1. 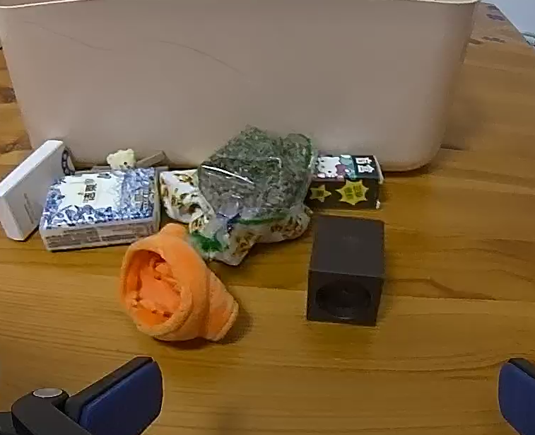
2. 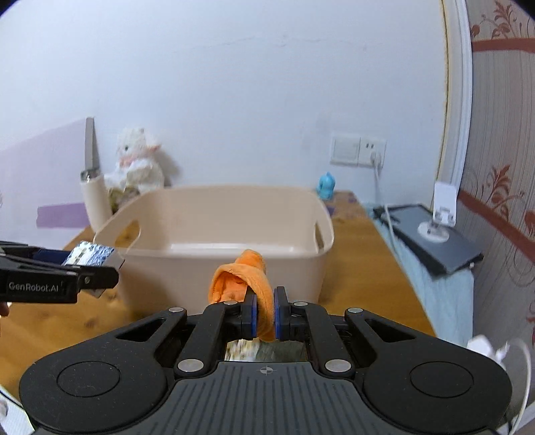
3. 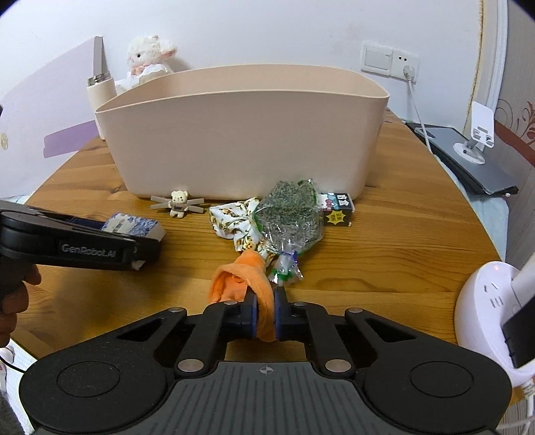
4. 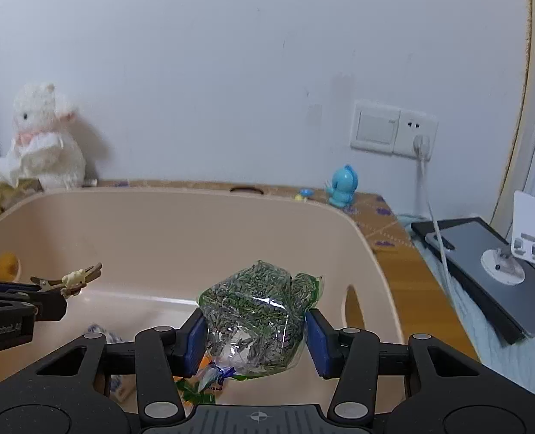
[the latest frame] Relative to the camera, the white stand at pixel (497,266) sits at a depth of 45.1 centimeters.
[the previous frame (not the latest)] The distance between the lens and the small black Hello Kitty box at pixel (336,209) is 21.2 centimeters.
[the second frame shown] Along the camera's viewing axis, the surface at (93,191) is 45.8 centimeters out.
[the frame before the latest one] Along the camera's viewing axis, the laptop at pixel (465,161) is 43.2 centimeters out.
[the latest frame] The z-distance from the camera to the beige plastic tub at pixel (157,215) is 26.6 centimeters.
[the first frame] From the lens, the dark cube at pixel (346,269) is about 21.7 centimeters away.
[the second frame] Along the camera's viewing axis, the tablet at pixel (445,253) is 50.0 centimeters out.
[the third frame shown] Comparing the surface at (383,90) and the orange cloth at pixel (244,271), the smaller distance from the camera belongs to the orange cloth at pixel (244,271).
